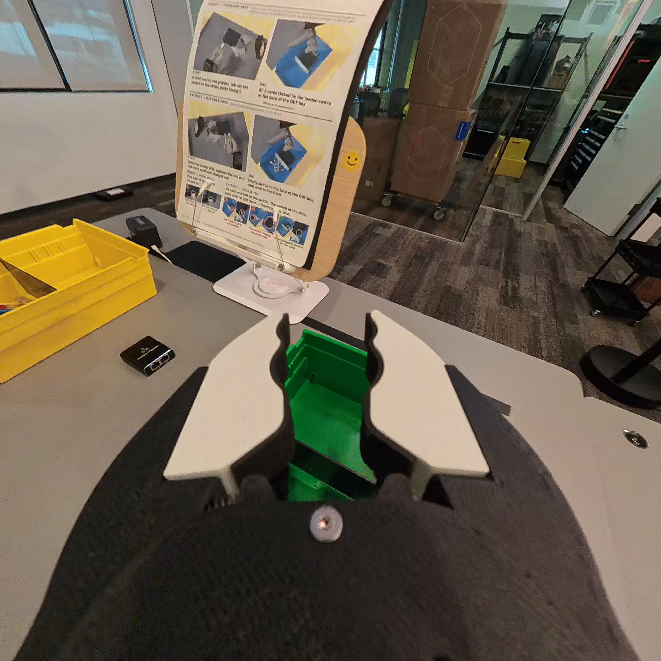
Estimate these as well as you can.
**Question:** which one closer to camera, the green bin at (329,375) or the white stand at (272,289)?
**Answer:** The green bin.

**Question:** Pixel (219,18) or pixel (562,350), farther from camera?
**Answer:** Pixel (562,350).

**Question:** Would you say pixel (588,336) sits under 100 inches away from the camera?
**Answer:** Yes.

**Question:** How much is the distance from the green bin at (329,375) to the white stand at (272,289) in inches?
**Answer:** 10.9 inches.

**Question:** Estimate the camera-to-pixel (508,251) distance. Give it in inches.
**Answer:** 102.3 inches.

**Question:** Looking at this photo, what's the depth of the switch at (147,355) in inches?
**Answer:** 17.6 inches.

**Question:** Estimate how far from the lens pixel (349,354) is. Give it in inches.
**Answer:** 15.6 inches.

